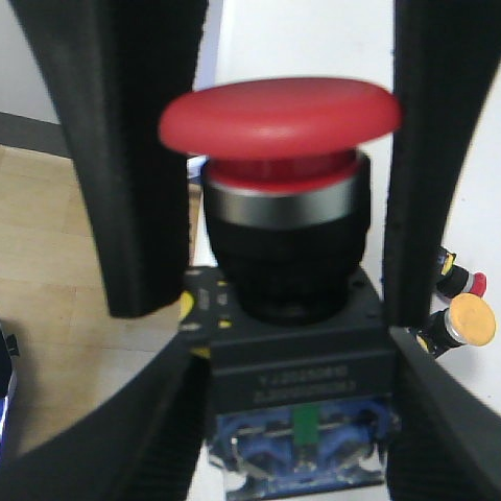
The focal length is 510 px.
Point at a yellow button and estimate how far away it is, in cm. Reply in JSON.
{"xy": [472, 315], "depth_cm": 39.8}
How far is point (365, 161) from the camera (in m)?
0.091
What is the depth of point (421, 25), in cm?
7.4
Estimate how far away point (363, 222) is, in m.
0.095
